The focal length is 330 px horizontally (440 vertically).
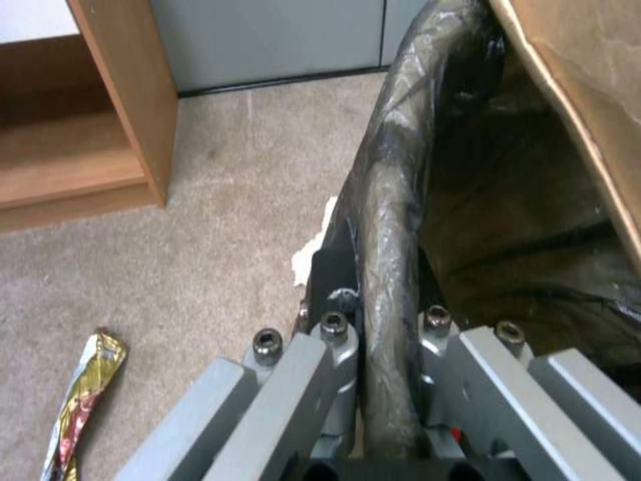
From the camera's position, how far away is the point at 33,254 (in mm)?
615

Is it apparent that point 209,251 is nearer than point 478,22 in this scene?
No

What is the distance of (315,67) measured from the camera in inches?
33.77

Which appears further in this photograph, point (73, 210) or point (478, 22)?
point (73, 210)

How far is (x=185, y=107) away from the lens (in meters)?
0.83

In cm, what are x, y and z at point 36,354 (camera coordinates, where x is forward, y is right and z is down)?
(51.8, -46.2, 12.5)

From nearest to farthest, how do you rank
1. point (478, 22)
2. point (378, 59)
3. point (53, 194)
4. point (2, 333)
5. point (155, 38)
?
point (478, 22) < point (2, 333) < point (53, 194) < point (155, 38) < point (378, 59)

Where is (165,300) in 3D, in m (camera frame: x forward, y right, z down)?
(0.561, -0.273, 0.066)

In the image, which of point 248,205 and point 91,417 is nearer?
point 91,417

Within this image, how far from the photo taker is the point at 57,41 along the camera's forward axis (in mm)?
724

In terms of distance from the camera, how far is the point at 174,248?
0.61 m

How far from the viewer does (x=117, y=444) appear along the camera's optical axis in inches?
17.69

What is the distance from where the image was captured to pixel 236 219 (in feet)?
2.12

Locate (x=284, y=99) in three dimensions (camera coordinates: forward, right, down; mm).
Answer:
(840, -101, -292)

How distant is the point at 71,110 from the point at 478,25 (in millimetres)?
884

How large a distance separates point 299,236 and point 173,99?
1.532ft

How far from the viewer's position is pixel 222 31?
769 millimetres

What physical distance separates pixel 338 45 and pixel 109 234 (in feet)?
2.03

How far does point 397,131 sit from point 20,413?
2.044ft

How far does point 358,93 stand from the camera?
0.84 metres

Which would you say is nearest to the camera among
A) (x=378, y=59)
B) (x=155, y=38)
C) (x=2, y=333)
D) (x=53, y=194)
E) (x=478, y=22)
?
(x=478, y=22)

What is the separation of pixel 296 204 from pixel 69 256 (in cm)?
44.1

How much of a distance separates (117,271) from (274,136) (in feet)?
1.27
